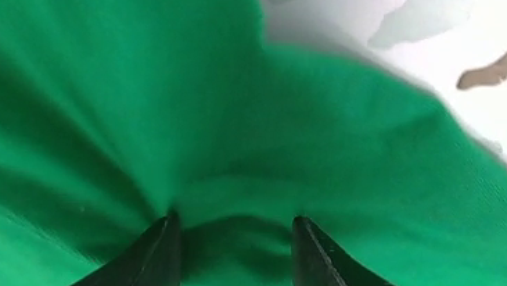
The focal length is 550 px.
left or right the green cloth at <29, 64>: left
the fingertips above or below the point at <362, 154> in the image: below
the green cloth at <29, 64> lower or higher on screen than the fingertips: higher
